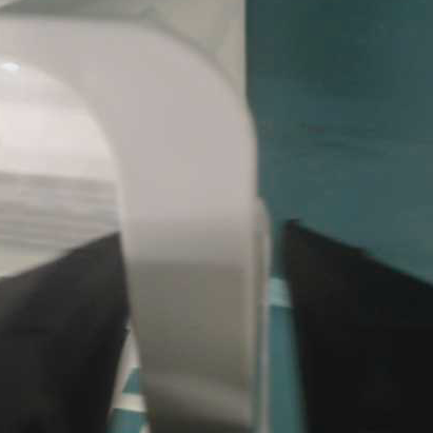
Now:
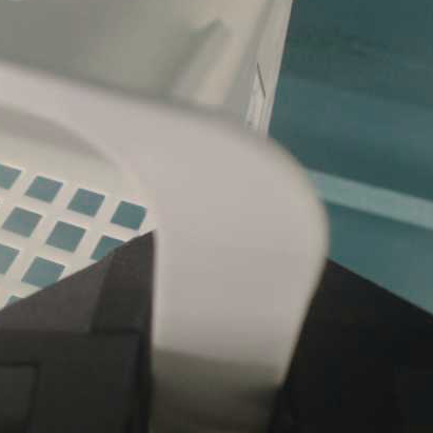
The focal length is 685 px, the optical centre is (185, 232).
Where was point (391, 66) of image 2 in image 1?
[408, 155]
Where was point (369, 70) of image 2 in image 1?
[382, 163]
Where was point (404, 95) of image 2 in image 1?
[431, 185]
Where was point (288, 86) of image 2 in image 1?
[289, 196]
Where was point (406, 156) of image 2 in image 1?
out of view
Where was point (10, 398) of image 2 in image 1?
moved
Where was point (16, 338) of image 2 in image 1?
on the gripper
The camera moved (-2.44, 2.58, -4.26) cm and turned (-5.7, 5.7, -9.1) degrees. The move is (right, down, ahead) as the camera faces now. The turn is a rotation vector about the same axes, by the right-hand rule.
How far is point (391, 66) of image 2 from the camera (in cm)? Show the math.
In image 1: (408, 155)
Lens distortion: small
Corrected for the turn = (408, 155) rotated by (5.7, -5.7, 9.1) degrees = (352, 119)
Shift in y = 119 - 66 = 53 px
Pixels from centre = 119 - 232 = -113 px
Depth = (focal length * move down - pixels from centre * move ahead) / shift = (685 * 2.58 - (-113) * (-4.26)) / 53 = (1767.3 - 481.38) / 53 = 1285.92 / 53 = 24.3 cm
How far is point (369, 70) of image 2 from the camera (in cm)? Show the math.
In image 1: (382, 163)
Lens distortion: small
Corrected for the turn = (382, 163) rotated by (5.7, -5.7, 9.1) degrees = (326, 123)
Shift in y = 123 - 70 = 53 px
Pixels from centre = 123 - 232 = -109 px
Depth = (focal length * move down - pixels from centre * move ahead) / shift = (685 * 2.58 - (-109) * (-4.26)) / 53 = (1767.3 - 464.34) / 53 = 1302.96 / 53 = 24.6 cm
